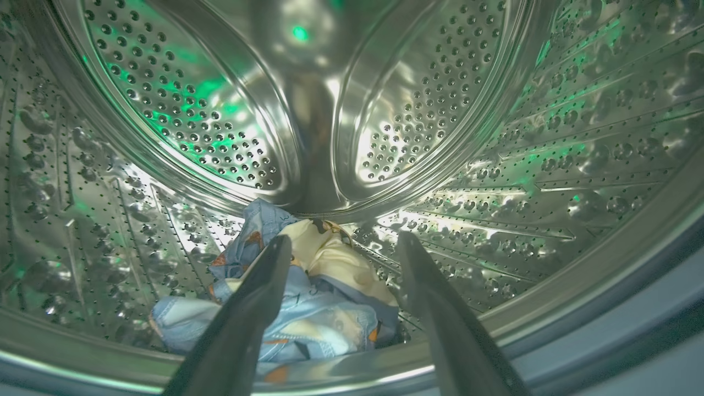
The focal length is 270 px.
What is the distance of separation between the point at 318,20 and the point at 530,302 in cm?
28.0

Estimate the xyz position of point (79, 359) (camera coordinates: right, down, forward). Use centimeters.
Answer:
(-12.2, 7.7, 11.7)

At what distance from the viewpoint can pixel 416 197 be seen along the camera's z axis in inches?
14.21

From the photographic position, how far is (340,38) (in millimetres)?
271

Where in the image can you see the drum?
[549, 137]

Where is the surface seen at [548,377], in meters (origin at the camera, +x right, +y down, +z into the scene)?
(0.089, 0.083, 0.117)

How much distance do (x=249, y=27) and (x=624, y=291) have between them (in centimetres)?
32.2

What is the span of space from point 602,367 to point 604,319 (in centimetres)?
1.9

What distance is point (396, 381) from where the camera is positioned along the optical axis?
0.483 ft

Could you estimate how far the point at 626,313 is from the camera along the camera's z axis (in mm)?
106

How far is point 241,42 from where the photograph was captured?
0.861ft

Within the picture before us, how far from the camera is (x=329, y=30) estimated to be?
26.6 centimetres

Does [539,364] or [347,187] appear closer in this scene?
[539,364]

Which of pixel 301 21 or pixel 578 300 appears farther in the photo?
pixel 301 21

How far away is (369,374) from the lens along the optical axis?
0.498ft

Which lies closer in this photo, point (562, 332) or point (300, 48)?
point (562, 332)

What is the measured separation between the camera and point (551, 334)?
4.92 inches

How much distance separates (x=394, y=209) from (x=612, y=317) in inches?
10.61
